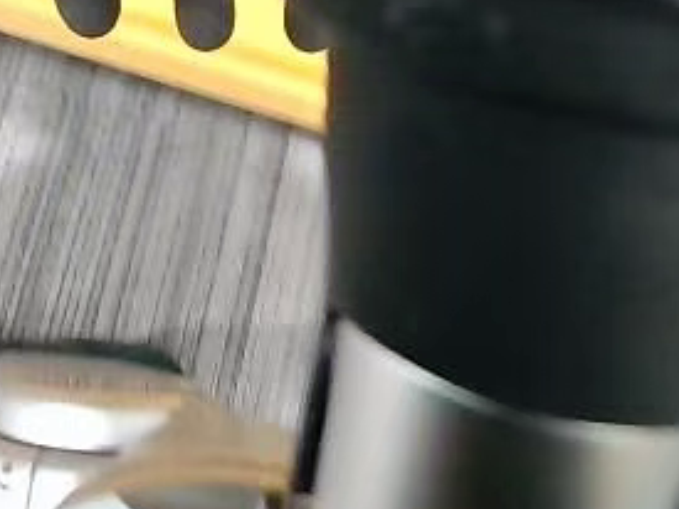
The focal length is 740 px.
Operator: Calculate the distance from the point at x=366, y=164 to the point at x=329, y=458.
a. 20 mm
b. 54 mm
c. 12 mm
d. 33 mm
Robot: d. 33 mm
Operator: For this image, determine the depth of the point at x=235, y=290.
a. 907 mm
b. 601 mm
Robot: b. 601 mm
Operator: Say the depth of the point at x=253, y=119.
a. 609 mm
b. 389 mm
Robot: a. 609 mm
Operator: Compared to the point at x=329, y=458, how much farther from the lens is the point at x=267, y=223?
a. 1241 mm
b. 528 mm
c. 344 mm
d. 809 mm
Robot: b. 528 mm
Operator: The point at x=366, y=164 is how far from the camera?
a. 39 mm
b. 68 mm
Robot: b. 68 mm
